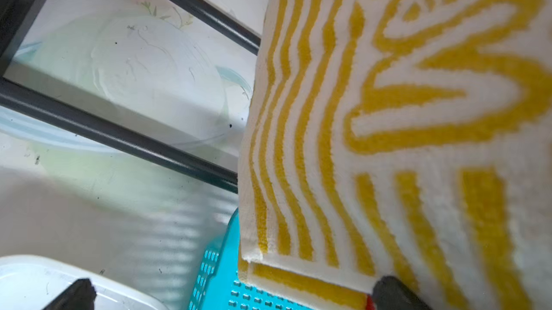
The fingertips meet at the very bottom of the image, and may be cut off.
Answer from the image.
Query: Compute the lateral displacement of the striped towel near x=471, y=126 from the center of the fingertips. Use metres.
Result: right by 0.058
